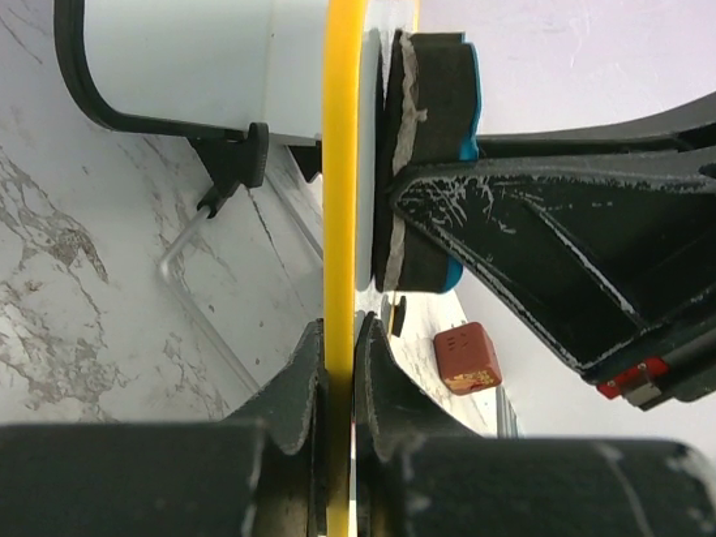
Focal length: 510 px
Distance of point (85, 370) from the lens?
16.3cm, roughly.
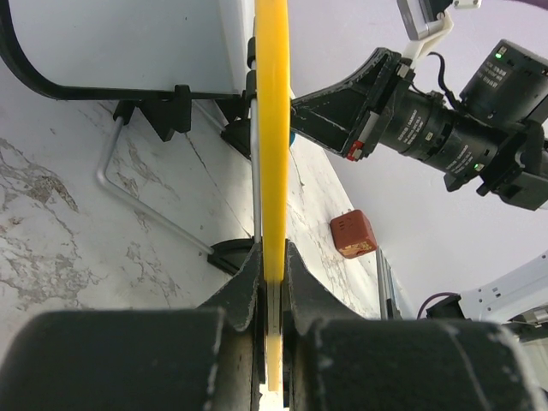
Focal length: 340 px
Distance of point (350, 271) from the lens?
57.0cm, roughly.
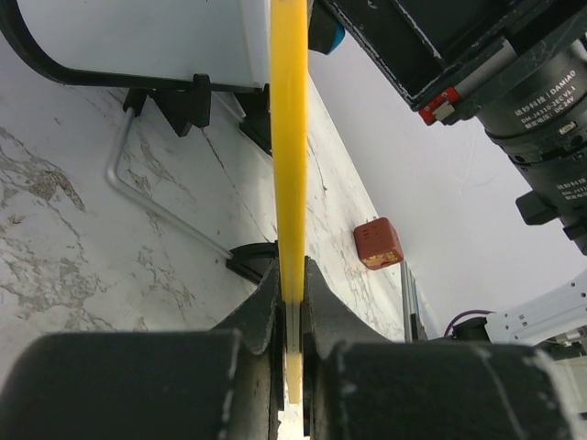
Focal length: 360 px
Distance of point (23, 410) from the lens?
3.1cm, roughly.
